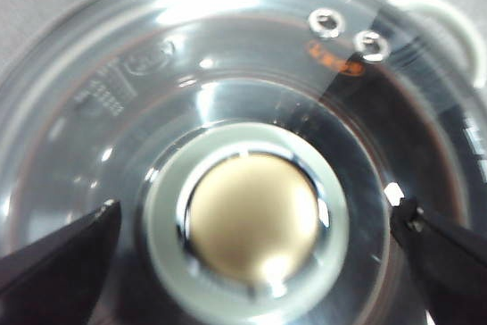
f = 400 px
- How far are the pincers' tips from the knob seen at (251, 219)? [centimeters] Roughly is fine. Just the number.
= 1
